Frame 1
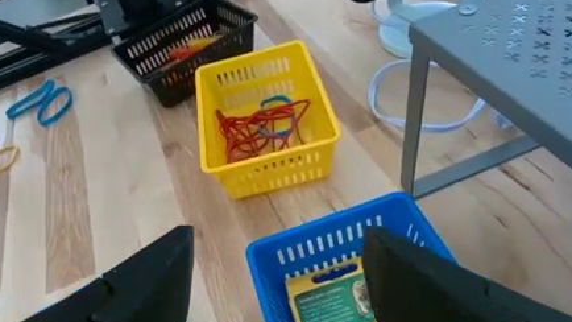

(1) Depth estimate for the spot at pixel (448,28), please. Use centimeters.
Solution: 24.3 cm, roughly.
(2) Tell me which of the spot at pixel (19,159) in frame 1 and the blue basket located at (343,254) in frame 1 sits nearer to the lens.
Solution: The blue basket located at (343,254) in frame 1 is nearer.
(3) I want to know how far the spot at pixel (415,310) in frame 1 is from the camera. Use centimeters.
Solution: It's about 8.2 cm away.
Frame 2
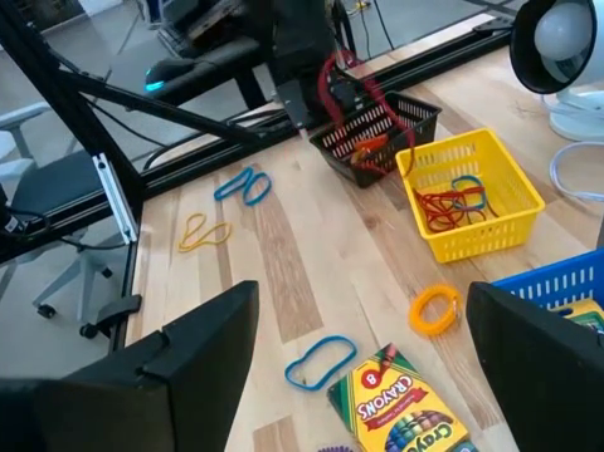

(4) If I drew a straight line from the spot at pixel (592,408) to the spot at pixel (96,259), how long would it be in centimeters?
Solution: Around 232.4 cm, point to point.
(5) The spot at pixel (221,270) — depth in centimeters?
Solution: 53.5 cm from the camera.
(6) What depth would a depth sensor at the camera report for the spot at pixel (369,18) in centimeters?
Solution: That's 345.7 cm.
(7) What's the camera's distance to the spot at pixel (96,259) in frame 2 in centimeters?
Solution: The camera is 211.4 cm from the spot at pixel (96,259) in frame 2.
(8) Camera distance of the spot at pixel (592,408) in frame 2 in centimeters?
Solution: 6.1 cm from the camera.
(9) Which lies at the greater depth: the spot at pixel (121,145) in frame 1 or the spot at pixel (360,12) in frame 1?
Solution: The spot at pixel (360,12) in frame 1 is farther.
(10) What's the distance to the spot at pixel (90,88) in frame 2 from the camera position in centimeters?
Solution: The spot at pixel (90,88) in frame 2 sits about 62.0 cm away.
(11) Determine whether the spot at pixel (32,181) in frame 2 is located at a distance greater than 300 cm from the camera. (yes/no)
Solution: no
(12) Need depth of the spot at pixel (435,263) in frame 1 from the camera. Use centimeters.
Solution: I'd estimate 8.5 cm.
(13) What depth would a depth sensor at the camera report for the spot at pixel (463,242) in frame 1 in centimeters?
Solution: Maybe 32.7 cm.
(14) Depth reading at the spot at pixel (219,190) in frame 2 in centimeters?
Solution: Looks like 68.0 cm.
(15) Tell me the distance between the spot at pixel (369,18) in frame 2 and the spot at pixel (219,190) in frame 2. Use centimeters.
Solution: Just about 334.3 cm.
